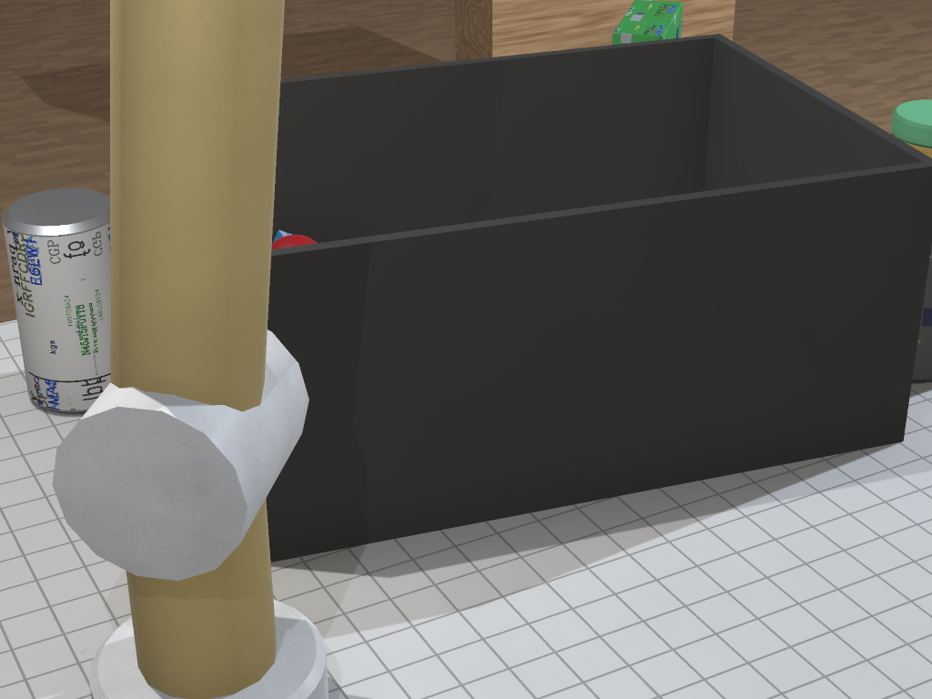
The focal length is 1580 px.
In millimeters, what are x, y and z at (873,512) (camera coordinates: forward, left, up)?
(848, -219, -88)

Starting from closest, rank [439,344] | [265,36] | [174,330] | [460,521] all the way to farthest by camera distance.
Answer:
1. [265,36]
2. [174,330]
3. [439,344]
4. [460,521]

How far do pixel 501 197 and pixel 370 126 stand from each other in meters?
0.106

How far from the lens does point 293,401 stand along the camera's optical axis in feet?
2.134

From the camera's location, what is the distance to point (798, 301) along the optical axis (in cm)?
84.5

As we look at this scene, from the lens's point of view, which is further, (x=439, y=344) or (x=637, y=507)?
(x=637, y=507)

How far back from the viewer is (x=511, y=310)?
0.789 m

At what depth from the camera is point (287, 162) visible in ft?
3.241

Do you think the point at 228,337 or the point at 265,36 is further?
the point at 228,337

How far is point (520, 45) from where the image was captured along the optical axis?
260.6 centimetres

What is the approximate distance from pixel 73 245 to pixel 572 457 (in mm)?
307

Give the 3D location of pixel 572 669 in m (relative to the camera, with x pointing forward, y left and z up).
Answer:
(0.732, -0.050, -0.148)

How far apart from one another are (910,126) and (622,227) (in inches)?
12.48

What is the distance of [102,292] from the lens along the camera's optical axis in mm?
916

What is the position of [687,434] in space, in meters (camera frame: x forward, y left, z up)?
(0.860, -0.121, -0.046)

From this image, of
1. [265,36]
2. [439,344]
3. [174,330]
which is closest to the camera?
[265,36]

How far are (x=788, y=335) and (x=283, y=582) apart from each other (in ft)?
0.982

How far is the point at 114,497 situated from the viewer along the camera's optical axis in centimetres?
60.4

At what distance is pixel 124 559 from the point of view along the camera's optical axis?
61.7 cm

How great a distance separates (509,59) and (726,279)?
0.849 ft

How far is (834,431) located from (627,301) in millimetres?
167

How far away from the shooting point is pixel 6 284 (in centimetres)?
255.1

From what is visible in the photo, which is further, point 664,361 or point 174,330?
point 664,361
